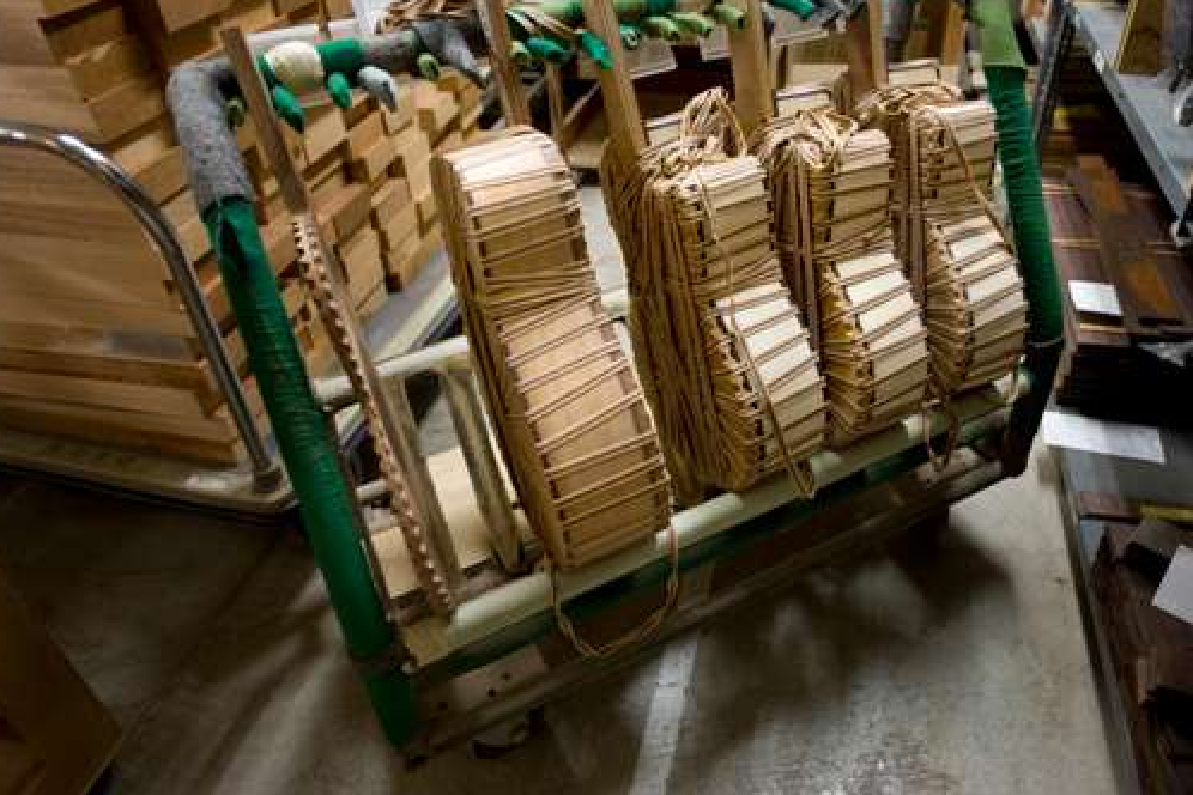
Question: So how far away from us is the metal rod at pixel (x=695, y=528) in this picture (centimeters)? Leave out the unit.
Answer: 113.8

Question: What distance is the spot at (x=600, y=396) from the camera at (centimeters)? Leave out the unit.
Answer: 102.0

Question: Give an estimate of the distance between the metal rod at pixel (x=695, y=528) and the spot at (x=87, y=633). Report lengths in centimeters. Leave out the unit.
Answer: 107.6

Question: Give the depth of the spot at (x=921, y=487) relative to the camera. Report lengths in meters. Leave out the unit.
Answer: 1.454

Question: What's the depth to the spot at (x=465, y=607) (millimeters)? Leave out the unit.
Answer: 1045

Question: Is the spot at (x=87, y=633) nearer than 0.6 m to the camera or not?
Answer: no

